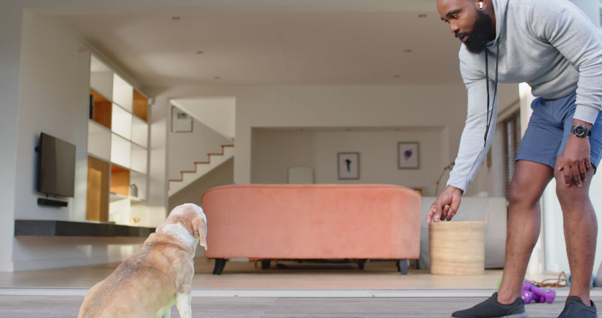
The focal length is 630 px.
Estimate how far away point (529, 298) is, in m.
2.527
